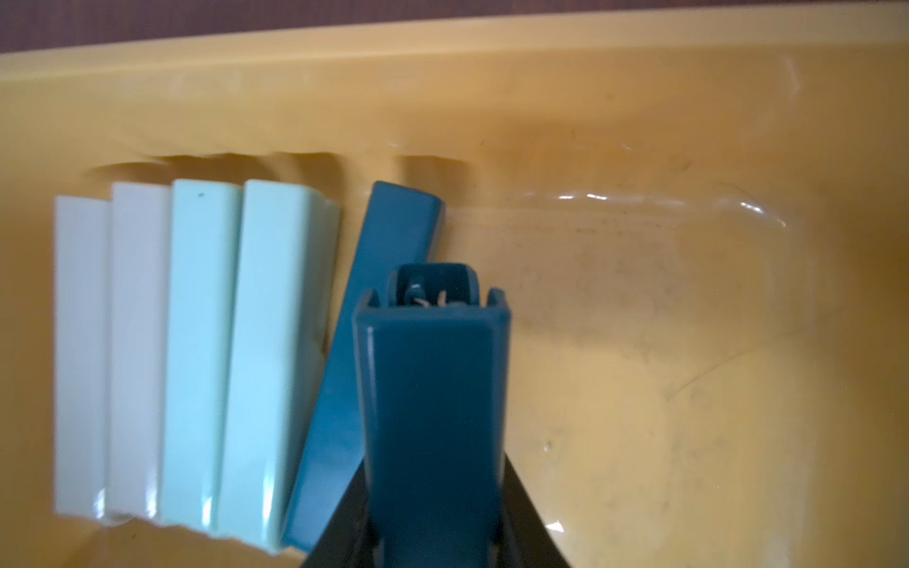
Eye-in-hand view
Measured from the camera, the teal bar at (206, 202) is 0.123 metres away.
Measured from the camera, the shallow yellow plastic storage tray at (664, 164) is 0.114 metres away.
At full length, the teal bar at (206, 202) measures close to 0.130 metres.
